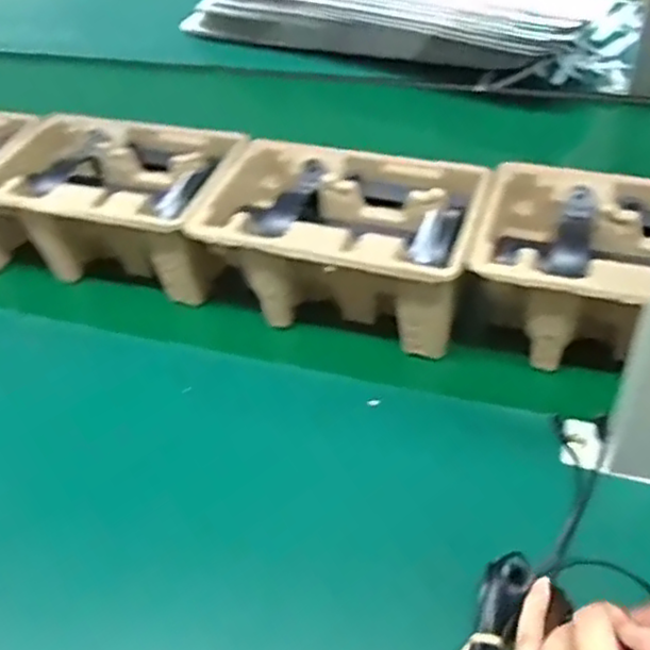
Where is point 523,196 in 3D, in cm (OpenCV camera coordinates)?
(17.0, -11.0, 60.9)

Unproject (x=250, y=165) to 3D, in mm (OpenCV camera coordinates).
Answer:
(-67, -145, 649)

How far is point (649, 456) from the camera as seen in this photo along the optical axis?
1.586 feet

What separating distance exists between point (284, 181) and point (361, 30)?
0.416 metres

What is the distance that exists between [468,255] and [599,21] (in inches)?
24.66

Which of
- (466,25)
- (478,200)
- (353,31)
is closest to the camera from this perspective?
(478,200)

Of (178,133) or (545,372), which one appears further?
(178,133)

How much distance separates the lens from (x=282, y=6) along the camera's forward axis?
101.0 centimetres

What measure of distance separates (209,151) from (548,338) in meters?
0.346

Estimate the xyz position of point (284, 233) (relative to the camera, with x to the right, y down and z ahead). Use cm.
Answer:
(-3.2, -7.3, 57.1)

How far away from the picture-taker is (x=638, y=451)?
486mm

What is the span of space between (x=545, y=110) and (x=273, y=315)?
1.627 feet

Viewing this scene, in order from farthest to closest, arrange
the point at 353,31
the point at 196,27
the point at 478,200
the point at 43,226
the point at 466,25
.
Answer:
the point at 196,27, the point at 353,31, the point at 466,25, the point at 43,226, the point at 478,200

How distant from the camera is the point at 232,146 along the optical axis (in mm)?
667

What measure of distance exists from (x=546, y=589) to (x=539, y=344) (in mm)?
203

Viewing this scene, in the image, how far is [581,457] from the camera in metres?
0.532

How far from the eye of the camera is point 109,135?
706mm

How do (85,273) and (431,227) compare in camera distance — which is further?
(85,273)

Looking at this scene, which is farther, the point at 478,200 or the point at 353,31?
the point at 353,31

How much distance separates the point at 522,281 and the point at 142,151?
40.3 cm

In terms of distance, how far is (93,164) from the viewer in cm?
72.1

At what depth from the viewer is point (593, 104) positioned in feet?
2.838

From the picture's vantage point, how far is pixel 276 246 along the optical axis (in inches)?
21.95
